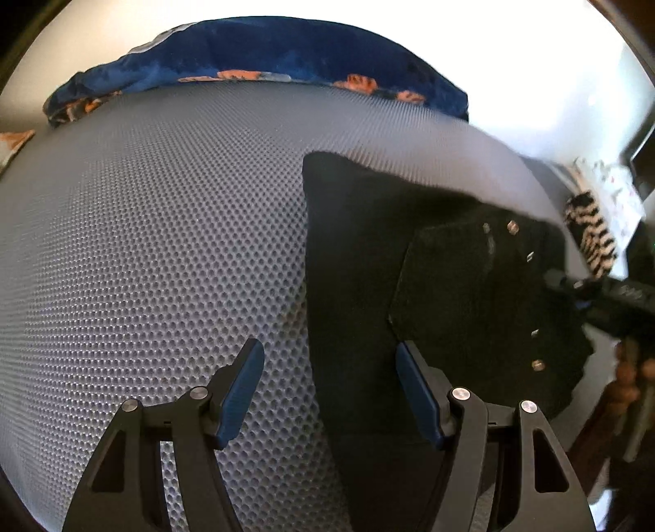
What distance separates the spot at pixel <275, 379> from the camera in cm? Roughly is fine. Just the number. 13
Camera distance of the spot at pixel <184, 95> in cm? Roughly is fine. Just the number. 25
I'm trying to figure out if the spot at pixel <460, 215> or the spot at pixel <165, 413> is closer to the camera. Which? spot at pixel <165, 413>
